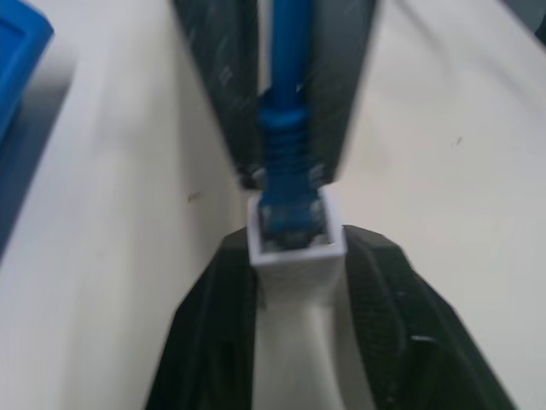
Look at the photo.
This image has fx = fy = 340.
farther one between the point at [156, 164] and the point at [248, 290] ... the point at [156, 164]
depth of the point at [334, 207] ... 79 millimeters
the point at [86, 377]/the point at [172, 226] farther from lens ... the point at [172, 226]
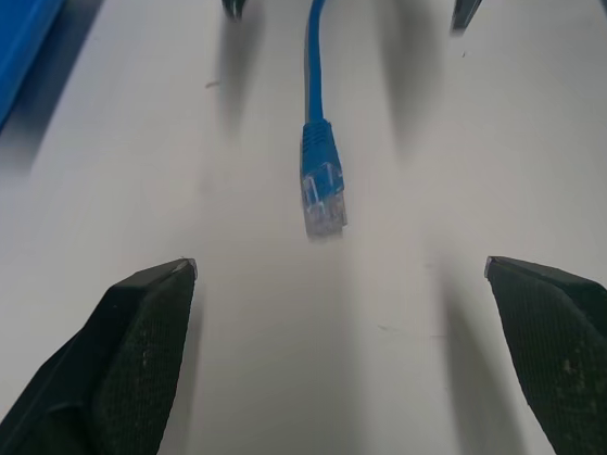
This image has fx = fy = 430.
farther one between the point at [357, 207] and the point at [314, 424] ... the point at [357, 207]
depth of the point at [601, 19] ... 183 millimeters
the point at [116, 21]/the point at [397, 203] farther from lens ... the point at [116, 21]
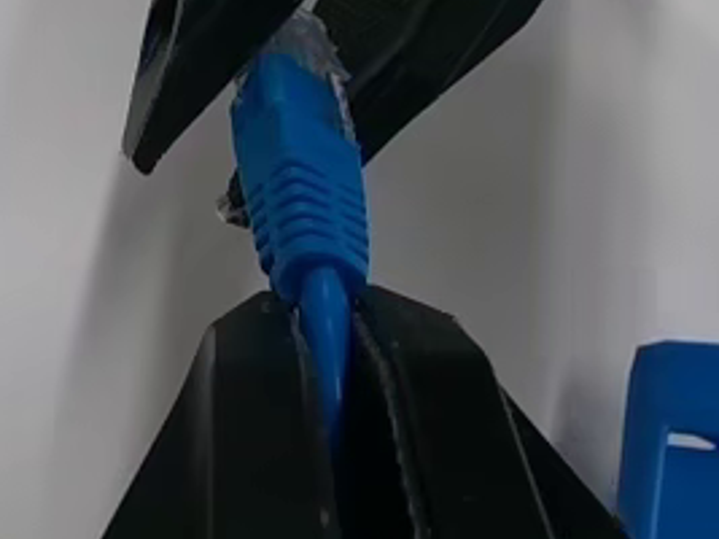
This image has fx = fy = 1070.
farther one between the point at [36, 365] and the point at [650, 278] ... the point at [650, 278]
depth of the point at [566, 238] ... 217 millimeters
the point at [313, 394]/the point at [111, 227] farther from lens ... the point at [111, 227]
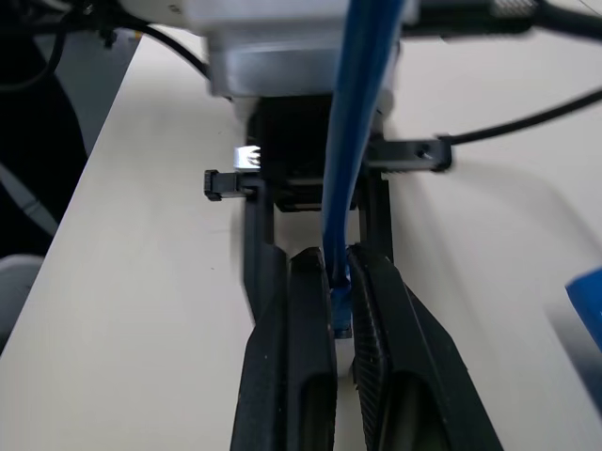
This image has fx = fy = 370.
farther one between the point at [446, 271] and the point at [541, 347] ... the point at [446, 271]
depth of the point at [261, 73] ... 91 millimeters
the point at [464, 331]/the point at [261, 253] farther from lens ... the point at [464, 331]
